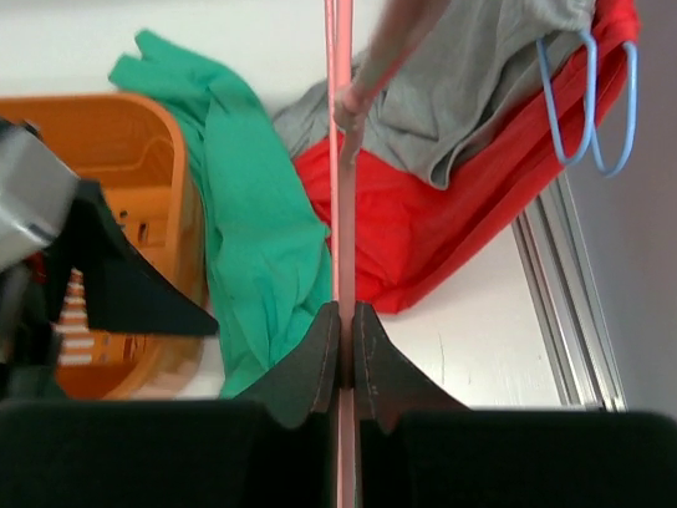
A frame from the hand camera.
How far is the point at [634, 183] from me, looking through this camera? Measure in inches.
18.4 in
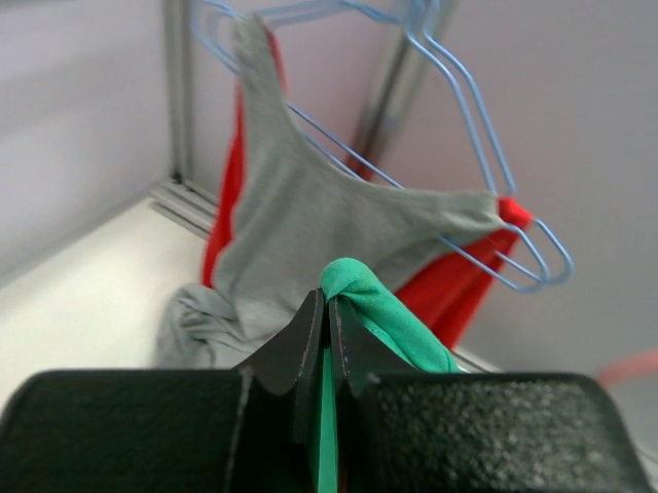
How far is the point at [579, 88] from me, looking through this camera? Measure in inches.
15.1 in
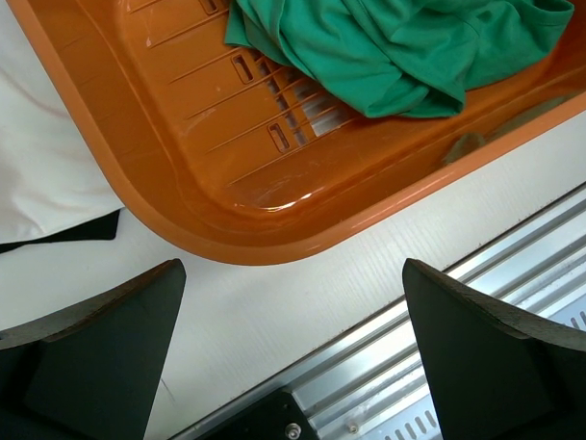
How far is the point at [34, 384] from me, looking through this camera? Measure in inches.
2.6 in
